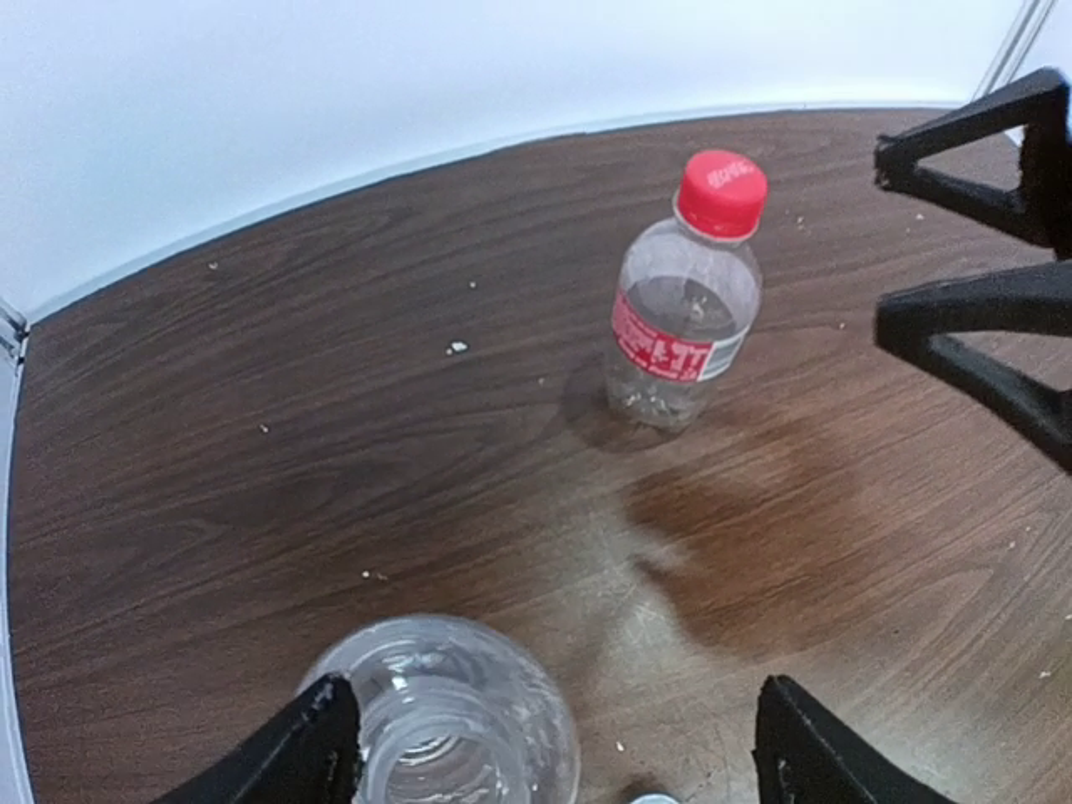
In a smallest-to-largest lineup, would putting the red cap @ (724, 185) after the small bottle @ (690, 283) be a mistake?
Yes.
Should a claim that the red cap @ (724, 185) takes up less space than the small bottle @ (690, 283) be corrected?
No.
